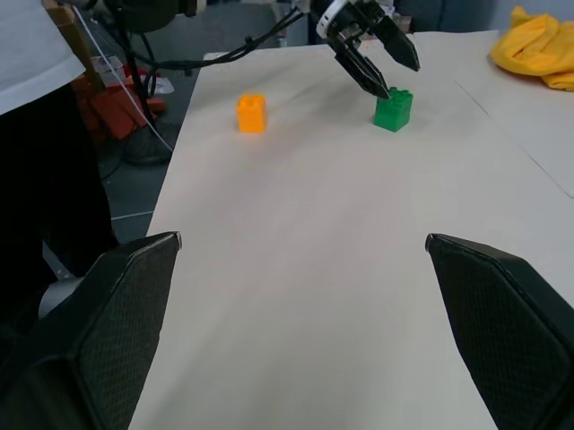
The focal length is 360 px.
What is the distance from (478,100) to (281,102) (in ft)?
0.885

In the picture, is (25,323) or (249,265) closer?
(249,265)

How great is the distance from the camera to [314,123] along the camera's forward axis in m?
0.455

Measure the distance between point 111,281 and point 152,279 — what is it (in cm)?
1.6

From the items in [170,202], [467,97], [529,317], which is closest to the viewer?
[529,317]

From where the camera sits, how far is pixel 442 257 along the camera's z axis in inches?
3.62

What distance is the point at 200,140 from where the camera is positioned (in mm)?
445

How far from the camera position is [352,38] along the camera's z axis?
377mm

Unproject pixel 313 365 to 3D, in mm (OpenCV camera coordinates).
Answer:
(19, 94, 215)

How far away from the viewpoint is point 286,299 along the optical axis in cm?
25.3

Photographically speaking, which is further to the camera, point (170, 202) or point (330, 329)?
point (170, 202)

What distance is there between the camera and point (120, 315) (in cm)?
6.5

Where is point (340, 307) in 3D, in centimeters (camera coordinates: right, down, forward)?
(4.0, 6.6, 24.5)

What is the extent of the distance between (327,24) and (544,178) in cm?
26.7

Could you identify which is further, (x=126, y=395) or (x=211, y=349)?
(x=211, y=349)

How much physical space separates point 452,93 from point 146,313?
537 millimetres

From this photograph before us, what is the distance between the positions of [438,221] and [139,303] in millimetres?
286

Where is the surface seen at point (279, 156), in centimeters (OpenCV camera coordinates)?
(-0.4, -6.4, 40.5)

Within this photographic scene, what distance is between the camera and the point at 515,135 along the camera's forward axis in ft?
1.341

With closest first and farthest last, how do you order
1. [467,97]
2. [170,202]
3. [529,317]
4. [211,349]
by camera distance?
[529,317] → [211,349] → [170,202] → [467,97]

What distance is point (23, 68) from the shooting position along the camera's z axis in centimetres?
45.7

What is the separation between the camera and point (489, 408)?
0.072m
